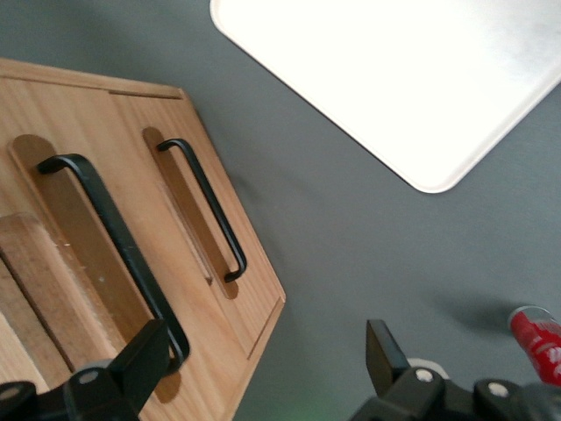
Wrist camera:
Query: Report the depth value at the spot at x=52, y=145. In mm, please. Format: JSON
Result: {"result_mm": 235}
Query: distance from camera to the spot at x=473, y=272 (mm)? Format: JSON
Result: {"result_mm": 447}
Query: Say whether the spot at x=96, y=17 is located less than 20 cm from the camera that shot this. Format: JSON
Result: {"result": false}
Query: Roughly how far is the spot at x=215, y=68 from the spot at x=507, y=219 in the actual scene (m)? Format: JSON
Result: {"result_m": 0.43}
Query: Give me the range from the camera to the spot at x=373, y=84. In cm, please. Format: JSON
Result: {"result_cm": 41}
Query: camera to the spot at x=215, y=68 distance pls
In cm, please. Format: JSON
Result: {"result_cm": 45}
